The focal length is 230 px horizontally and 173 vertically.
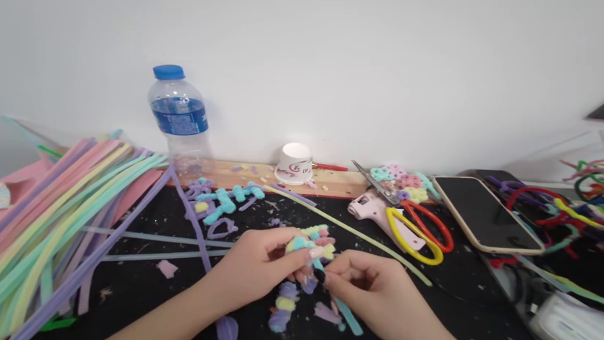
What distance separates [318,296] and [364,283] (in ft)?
0.18

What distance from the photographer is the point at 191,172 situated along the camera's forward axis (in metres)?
0.41

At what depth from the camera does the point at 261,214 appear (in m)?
0.35

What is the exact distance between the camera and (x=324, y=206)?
37.8cm

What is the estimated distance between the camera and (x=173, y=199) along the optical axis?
36.1cm

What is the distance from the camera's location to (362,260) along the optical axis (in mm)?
244

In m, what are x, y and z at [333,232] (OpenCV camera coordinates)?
(0.045, 0.114, 0.348)

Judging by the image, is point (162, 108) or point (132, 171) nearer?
point (162, 108)

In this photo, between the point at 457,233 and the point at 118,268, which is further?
the point at 457,233

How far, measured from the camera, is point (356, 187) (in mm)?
427

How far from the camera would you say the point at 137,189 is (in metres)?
0.36

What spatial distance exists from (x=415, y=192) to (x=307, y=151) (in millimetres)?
202

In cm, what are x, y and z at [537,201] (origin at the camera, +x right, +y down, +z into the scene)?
(36.4, 6.3, 37.7)

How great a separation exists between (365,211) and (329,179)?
10.3 centimetres

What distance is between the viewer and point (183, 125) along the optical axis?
29.2 centimetres

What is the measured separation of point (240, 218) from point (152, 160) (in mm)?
205

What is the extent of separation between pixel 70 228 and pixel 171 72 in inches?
10.23

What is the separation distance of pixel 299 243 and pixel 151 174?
294 mm

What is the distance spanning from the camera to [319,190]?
40.7 centimetres

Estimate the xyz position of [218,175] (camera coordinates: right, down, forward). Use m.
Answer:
(-0.147, 0.012, 0.412)
